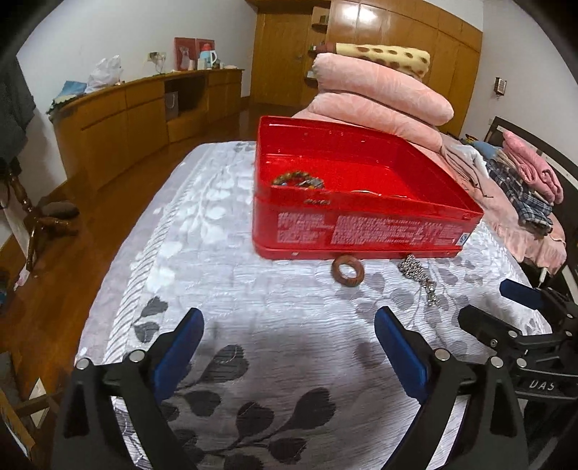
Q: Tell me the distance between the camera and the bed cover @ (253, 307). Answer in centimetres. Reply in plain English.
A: Approximately 14.9 centimeters.
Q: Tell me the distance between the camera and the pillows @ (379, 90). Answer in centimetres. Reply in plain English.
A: Approximately 68.3 centimeters.
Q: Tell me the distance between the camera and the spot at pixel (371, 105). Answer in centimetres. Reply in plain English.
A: Approximately 74.6 centimeters.
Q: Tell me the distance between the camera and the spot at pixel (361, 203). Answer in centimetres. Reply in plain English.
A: Approximately 15.0 centimeters.
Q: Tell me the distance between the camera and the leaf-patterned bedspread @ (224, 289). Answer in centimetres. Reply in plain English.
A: Approximately 15.6 centimeters.
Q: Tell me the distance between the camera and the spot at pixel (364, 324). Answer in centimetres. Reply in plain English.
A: Approximately 14.8 centimeters.
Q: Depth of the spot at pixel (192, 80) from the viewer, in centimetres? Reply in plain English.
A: It's about 151.5 centimeters away.
